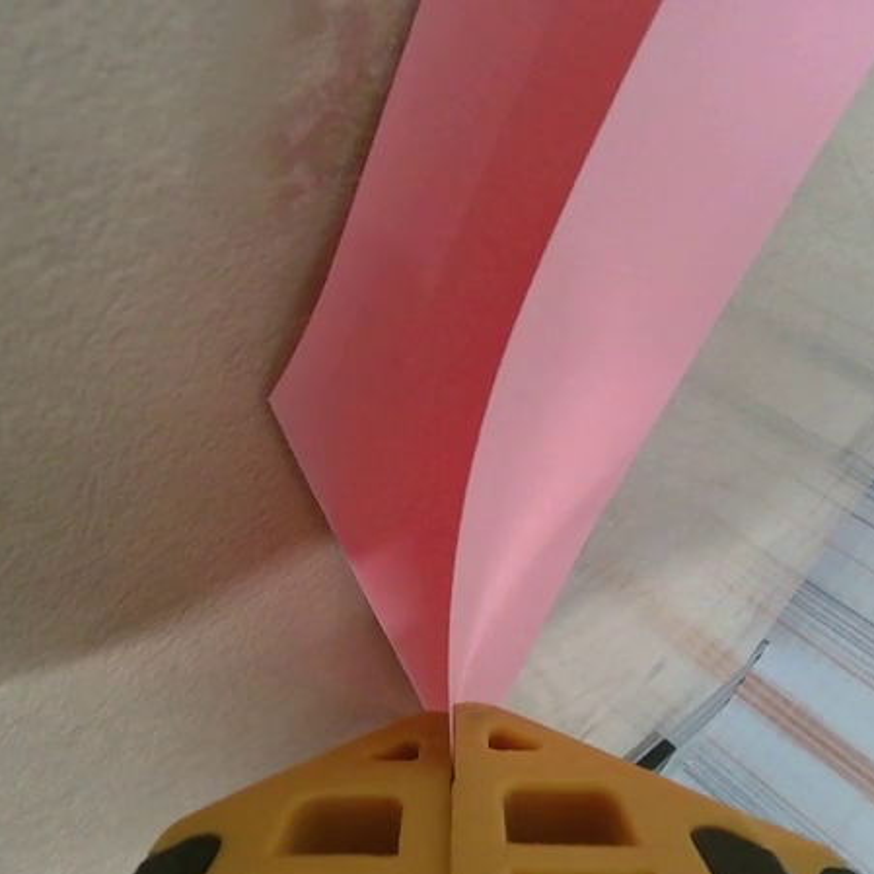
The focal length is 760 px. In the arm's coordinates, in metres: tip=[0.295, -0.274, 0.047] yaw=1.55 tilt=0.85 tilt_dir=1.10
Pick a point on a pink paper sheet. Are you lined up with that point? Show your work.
Pink paper sheet: at (573, 127)
Where the gripper would land if lowered straight down: (294, 593)
Error right in the image ≈ 0.032 m
Error up in the image ≈ 0.062 m
Image right, in the arm's axes = (cos(yaw), sin(yaw)) = (cos(1.55), sin(1.55)) = (0.021, 1.000)
Image up, in the arm's axes = (-sin(yaw), cos(yaw)) = (-1.000, 0.021)
Move = error right * image right + error up * image up = 0.032 * (0.021, 1.000) + 0.062 * (-1.000, 0.021) = (-0.061, 0.033) m
Goal = tip + move = (0.295, -0.274) + (-0.061, 0.033) = (0.234, -0.241) m
Length of the move = sqrt((-0.061)^2 + 0.033^2) = 0.069 m
Lined up (within 0.02 m)? 0.069 >= 0.02, so no
